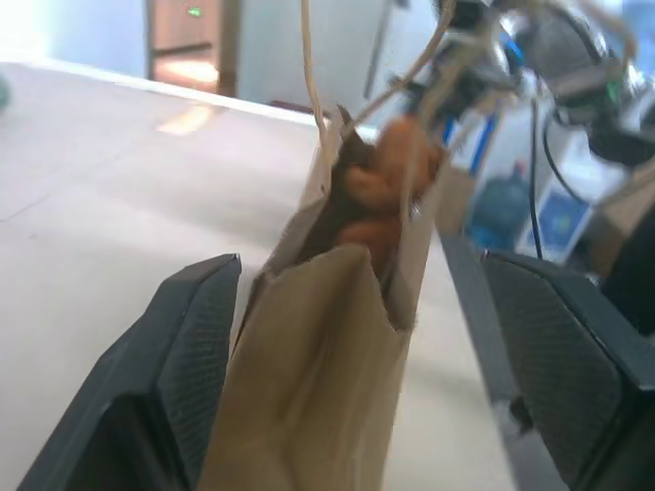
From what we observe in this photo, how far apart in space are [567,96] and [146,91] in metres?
0.693

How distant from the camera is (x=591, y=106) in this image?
0.363 metres

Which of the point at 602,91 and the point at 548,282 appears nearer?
the point at 548,282

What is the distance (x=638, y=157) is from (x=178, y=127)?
56.7 cm

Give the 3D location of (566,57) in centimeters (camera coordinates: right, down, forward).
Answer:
(20.5, -16.4, 34.7)

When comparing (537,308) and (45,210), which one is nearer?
(537,308)

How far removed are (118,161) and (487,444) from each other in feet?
1.491

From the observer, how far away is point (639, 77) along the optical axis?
1.167 feet

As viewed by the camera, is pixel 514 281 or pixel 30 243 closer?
pixel 514 281

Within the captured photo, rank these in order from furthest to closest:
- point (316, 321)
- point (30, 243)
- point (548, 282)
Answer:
point (30, 243), point (316, 321), point (548, 282)

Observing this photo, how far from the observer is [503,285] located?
91 mm

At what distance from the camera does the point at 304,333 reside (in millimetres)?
134

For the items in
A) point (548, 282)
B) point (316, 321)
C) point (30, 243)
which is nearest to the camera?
point (548, 282)

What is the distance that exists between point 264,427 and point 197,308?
85 mm

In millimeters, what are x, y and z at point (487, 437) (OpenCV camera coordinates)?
(91, 108, 231)

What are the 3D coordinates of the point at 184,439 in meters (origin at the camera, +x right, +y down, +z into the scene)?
(-0.022, 0.030, 0.063)

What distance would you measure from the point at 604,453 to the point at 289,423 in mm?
100

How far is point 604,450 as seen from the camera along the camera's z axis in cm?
6.3

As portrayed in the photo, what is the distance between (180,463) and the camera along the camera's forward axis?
0.063 metres

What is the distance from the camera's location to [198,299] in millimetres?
72

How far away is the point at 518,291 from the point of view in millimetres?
85

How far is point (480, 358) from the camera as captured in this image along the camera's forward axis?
11.22 inches

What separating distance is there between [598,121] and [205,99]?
25.64 inches
